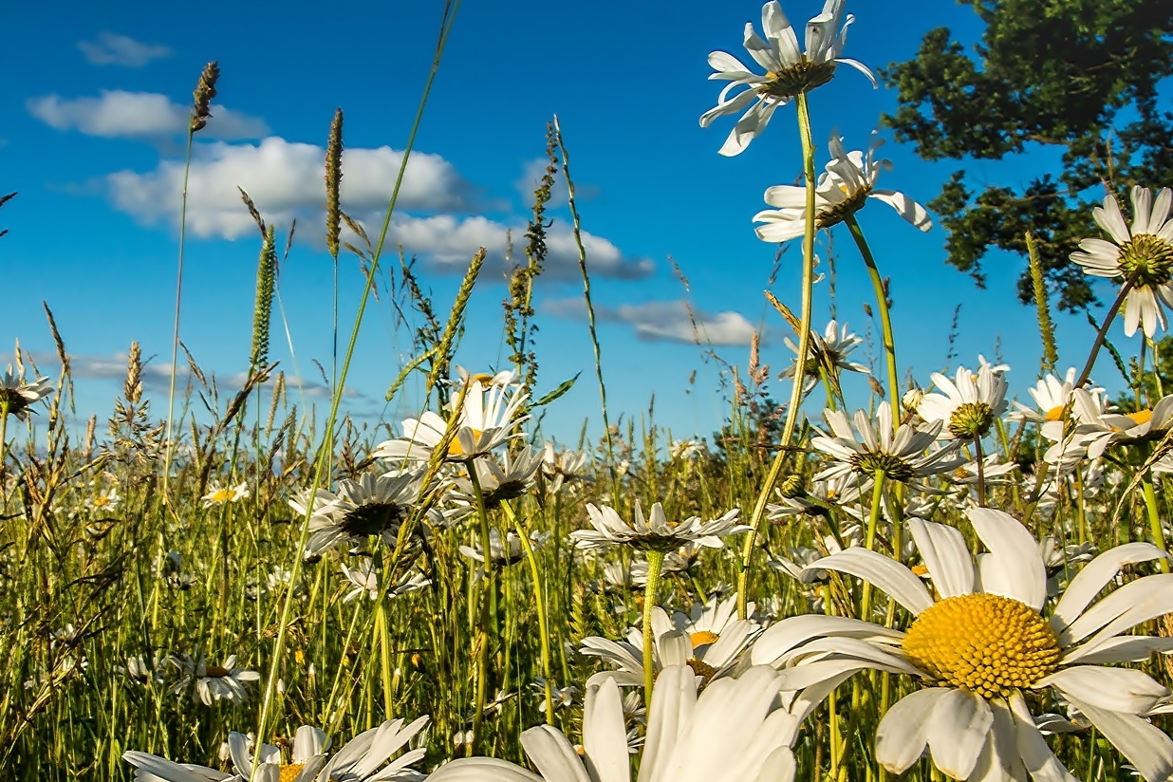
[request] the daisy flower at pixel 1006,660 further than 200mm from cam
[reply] no
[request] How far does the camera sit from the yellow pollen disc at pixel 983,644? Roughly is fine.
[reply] around 148mm
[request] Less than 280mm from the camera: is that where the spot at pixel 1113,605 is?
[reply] yes
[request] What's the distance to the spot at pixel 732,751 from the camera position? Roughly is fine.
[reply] around 135mm
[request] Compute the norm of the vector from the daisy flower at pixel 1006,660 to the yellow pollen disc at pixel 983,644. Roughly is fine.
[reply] around 3mm
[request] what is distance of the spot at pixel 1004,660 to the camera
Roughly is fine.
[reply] around 146mm
